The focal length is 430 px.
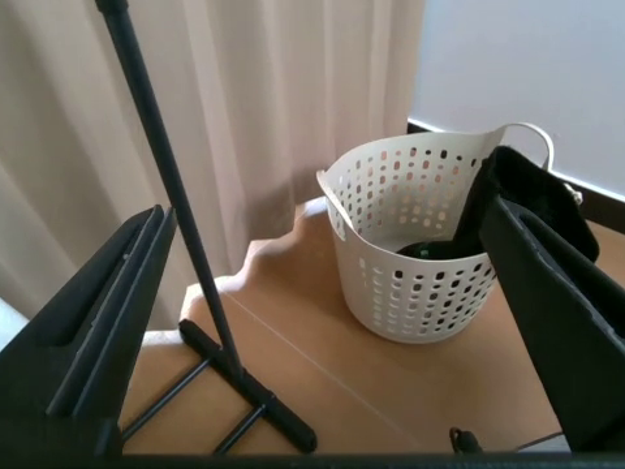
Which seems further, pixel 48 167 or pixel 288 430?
pixel 288 430

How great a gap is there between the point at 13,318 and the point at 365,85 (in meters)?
0.991

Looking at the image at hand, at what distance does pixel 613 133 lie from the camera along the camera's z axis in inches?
41.80

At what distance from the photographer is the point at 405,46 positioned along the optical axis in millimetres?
1218

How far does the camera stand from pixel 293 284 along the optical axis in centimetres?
110.6

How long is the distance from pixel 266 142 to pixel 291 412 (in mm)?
572

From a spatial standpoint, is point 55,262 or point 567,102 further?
point 567,102

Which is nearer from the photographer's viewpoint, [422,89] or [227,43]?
[227,43]

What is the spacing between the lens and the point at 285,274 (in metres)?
1.134

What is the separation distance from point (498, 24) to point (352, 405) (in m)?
0.992

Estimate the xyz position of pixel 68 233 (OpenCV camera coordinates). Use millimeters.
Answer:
(-429, -1, 732)

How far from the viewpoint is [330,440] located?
826 millimetres

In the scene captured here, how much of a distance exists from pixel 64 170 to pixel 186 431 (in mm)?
553

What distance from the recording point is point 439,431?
2.726 ft

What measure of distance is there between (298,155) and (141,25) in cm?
54.7

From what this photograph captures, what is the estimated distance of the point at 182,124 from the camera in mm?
761

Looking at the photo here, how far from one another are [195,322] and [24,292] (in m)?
0.439

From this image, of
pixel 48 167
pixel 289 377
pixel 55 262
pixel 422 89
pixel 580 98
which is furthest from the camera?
pixel 422 89

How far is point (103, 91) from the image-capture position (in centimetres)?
65.4

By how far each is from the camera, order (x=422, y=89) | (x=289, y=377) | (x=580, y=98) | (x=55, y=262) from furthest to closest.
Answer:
1. (x=422, y=89)
2. (x=580, y=98)
3. (x=289, y=377)
4. (x=55, y=262)

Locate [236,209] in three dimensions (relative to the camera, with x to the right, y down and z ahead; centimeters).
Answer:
(-18.0, -6.1, 101.0)

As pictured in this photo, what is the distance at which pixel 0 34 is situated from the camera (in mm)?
489

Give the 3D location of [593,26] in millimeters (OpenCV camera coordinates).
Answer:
(629, -466, 971)
